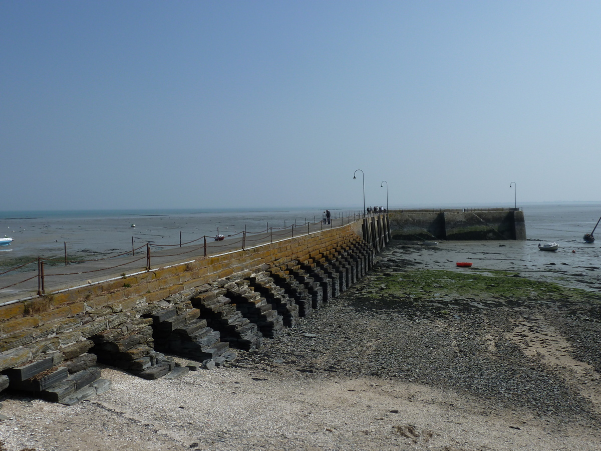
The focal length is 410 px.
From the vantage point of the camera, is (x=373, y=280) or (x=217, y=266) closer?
(x=217, y=266)

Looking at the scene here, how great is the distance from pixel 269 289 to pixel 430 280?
13983mm

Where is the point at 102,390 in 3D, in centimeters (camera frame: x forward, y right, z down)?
(755, -360, 300)

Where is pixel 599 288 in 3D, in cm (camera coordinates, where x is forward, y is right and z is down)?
(2262, 1634, 346)

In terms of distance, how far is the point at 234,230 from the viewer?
64.6m

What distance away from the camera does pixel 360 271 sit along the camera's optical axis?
88.6ft

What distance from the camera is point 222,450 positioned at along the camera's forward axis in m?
6.37

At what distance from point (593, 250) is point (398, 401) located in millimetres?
42671

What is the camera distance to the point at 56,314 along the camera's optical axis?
7.61 m

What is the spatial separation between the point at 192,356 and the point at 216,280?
299cm

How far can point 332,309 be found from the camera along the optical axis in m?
18.1

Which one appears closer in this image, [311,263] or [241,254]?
[241,254]

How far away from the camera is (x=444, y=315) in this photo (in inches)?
673

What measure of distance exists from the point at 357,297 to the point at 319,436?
45.3ft

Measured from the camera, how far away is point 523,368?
1133 centimetres

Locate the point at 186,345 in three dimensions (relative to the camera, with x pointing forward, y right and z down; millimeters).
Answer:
(10164, -2807, 2942)

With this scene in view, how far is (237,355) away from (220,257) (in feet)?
10.8

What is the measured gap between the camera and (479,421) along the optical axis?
8273mm

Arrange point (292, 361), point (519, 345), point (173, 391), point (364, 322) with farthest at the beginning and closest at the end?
point (364, 322)
point (519, 345)
point (292, 361)
point (173, 391)

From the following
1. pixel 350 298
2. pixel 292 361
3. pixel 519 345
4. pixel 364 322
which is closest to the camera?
pixel 292 361

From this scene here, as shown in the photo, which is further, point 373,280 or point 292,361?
point 373,280

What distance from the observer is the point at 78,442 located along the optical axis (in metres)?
5.93

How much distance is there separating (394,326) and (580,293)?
1251cm
